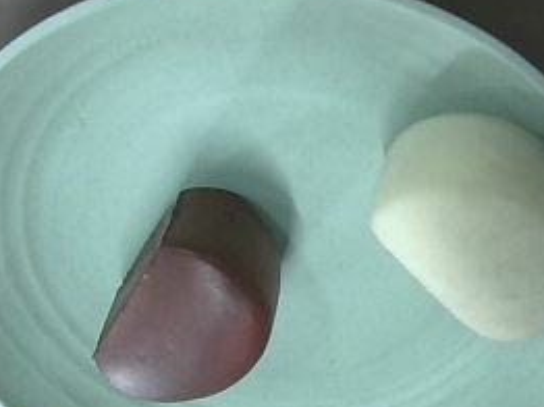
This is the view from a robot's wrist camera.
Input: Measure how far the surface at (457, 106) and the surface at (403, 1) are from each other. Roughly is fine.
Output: 0.05 m
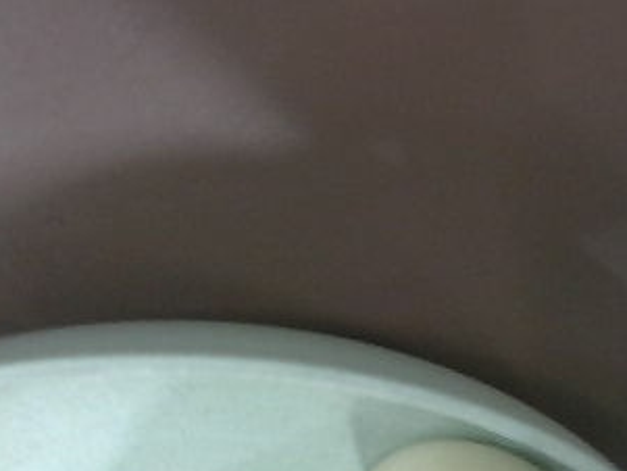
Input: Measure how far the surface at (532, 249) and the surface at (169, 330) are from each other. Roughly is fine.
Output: 0.06 m
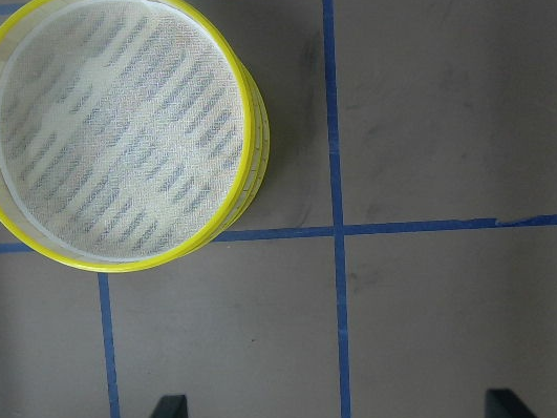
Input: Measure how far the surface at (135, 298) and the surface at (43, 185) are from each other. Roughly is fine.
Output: 0.15 m
